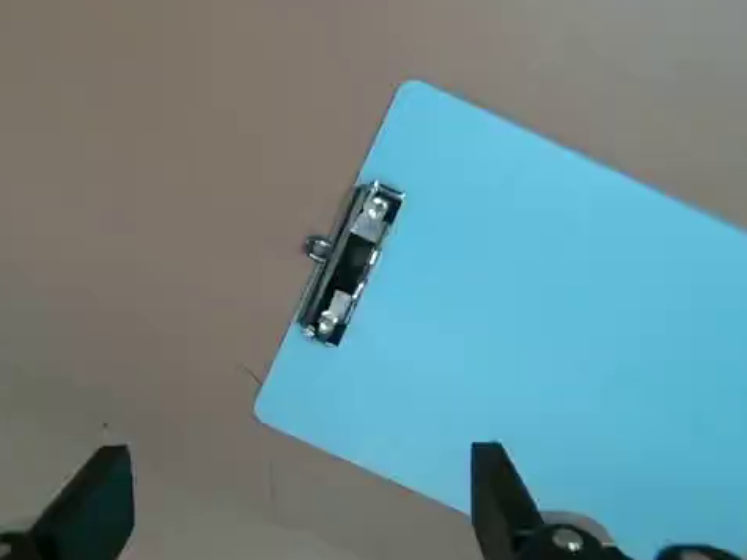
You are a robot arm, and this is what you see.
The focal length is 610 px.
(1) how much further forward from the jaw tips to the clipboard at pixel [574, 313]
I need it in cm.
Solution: It's 19.2 cm.
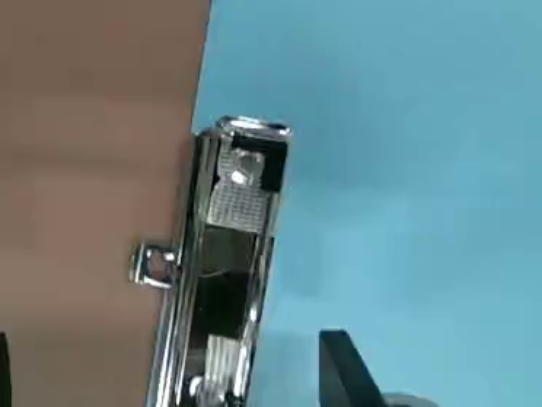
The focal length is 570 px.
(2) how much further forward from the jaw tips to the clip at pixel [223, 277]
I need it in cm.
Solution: It's 1.0 cm.
